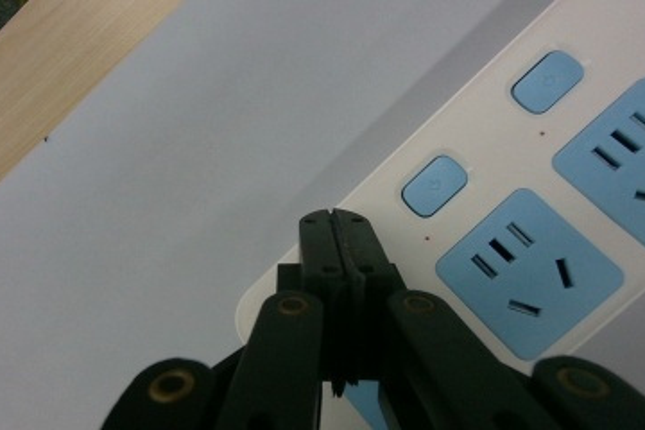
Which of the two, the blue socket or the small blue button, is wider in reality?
The blue socket.
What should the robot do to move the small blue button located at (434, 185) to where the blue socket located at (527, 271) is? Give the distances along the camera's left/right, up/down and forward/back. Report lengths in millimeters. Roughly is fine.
Right by 22 millimeters, down by 23 millimeters and back by 9 millimeters.
